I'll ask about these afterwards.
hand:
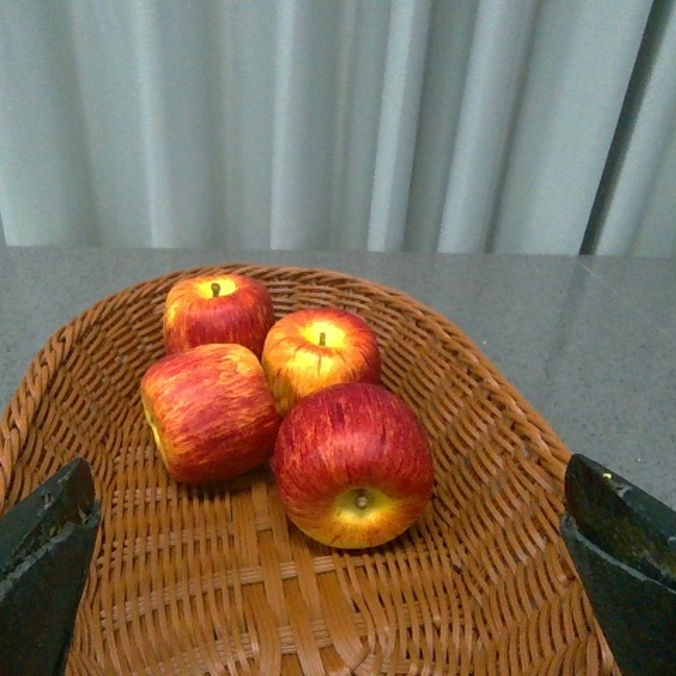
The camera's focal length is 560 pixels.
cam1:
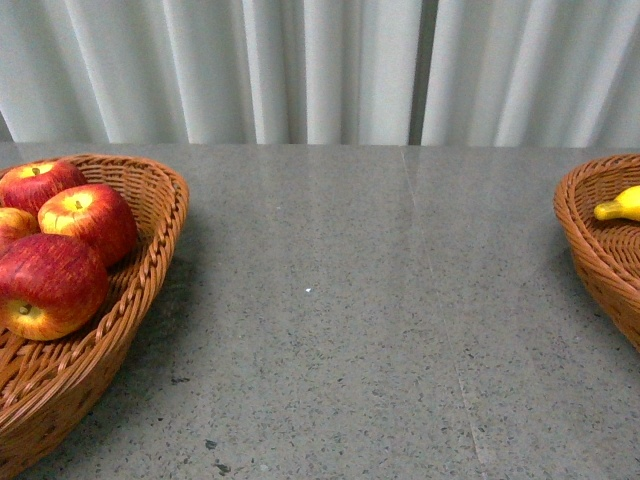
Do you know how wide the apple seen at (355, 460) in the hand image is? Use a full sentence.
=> Edge to edge, the apple seen at (355, 460) in the hand image spans 6.6 centimeters.
